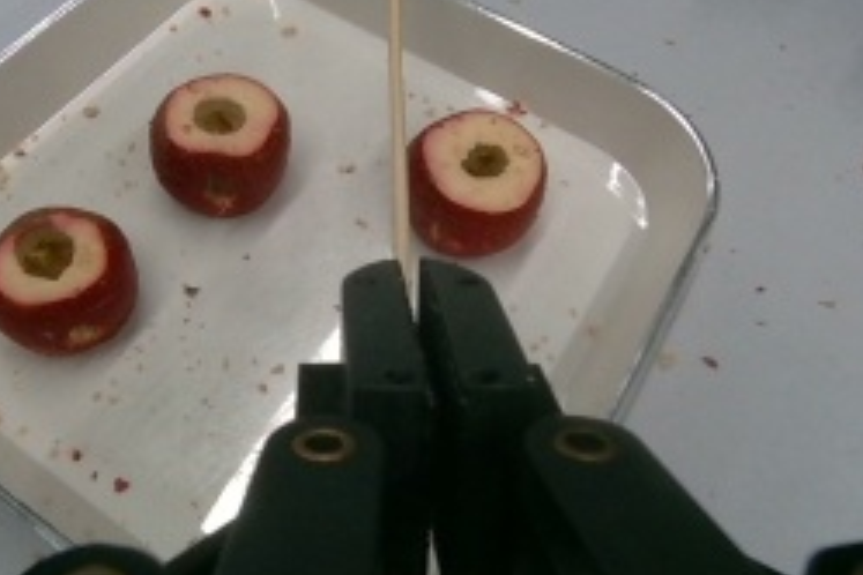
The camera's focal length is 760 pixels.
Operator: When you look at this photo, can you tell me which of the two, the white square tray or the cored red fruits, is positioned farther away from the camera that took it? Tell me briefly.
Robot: Looks like the white square tray.
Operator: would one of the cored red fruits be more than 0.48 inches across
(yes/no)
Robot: Yes.
